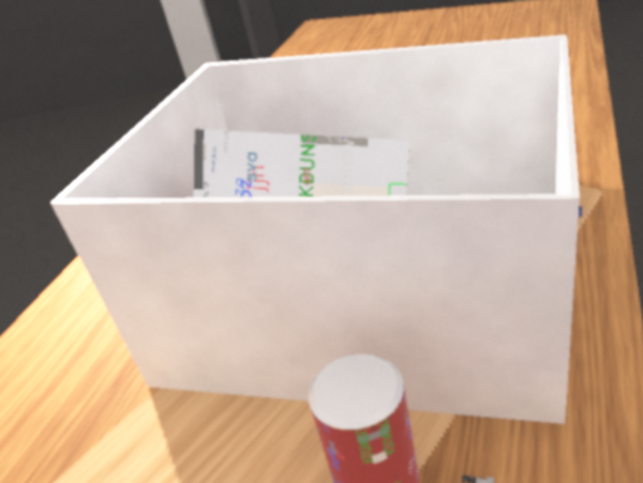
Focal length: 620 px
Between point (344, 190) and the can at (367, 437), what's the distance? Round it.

24 centimetres.

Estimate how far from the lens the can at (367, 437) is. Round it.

40 centimetres.

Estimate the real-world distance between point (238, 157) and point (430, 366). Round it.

25 centimetres.

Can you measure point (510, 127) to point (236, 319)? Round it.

37 centimetres.

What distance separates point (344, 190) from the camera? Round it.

56 centimetres.

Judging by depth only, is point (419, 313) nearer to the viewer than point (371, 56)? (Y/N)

Y.

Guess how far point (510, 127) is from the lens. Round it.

67 centimetres.

